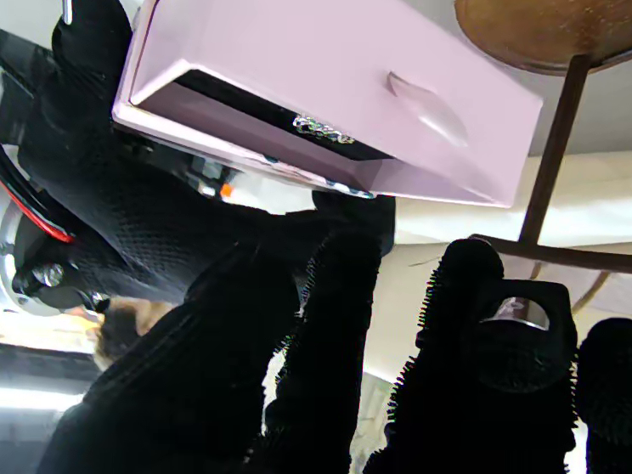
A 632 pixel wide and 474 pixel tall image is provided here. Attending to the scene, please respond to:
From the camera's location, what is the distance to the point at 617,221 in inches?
16.96

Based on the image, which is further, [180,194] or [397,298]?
[397,298]

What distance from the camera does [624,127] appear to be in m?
0.419

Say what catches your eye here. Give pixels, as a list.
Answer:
- necklace (324, 132)
- box (329, 44)

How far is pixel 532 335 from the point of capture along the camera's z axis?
0.257ft

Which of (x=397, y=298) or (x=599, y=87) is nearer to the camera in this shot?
(x=599, y=87)

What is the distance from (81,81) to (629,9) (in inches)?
12.09

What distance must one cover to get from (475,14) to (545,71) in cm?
8.2

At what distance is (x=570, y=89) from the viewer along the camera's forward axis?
12.51 inches

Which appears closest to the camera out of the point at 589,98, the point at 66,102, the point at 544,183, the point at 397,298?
the point at 66,102

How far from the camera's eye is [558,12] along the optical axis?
300 mm

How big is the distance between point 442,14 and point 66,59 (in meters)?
0.296

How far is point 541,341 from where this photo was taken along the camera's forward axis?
77 mm

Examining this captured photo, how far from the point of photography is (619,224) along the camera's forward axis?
0.428 meters

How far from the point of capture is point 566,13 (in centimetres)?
29.9

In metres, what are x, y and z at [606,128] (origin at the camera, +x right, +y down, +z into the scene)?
(0.293, -0.110, 0.437)

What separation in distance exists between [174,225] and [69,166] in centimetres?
3.9

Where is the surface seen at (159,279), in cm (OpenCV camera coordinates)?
(-5.9, 1.7, 18.9)
